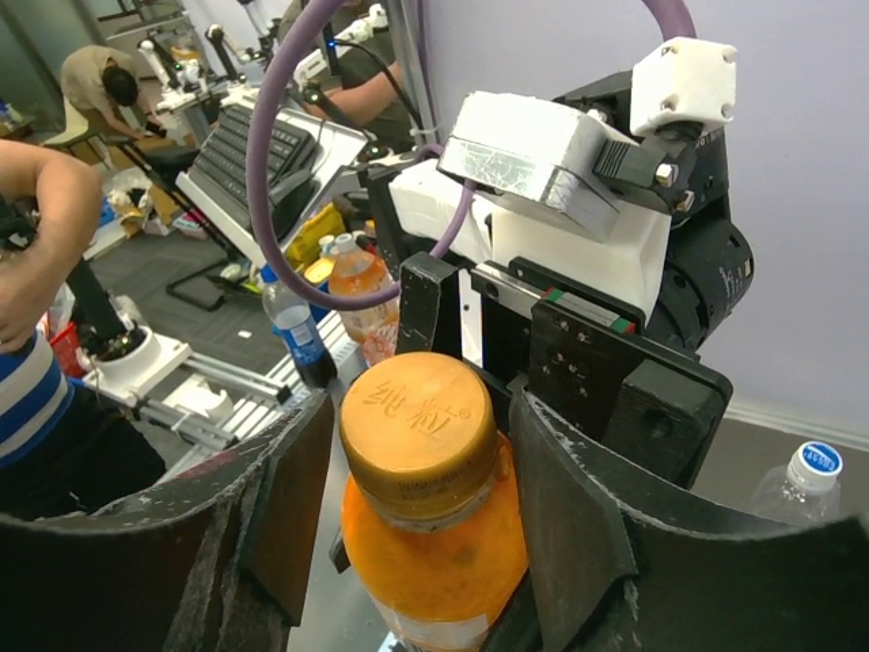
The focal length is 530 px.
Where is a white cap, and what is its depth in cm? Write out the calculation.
Location: (816, 462)
Opposite edges: (804, 489), (826, 444)
Size in pixels = √((826 - 804)² + (489 - 444)²) = 50 px
True size ≈ 3.9 cm
Distance from the camera = focal length × true size / size in pixels = 530 × 3.9 / 50 = 41.3 cm
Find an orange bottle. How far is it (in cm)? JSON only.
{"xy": [429, 515], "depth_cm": 13.2}
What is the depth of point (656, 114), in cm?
12.2
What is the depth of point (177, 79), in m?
2.842
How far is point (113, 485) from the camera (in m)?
1.110
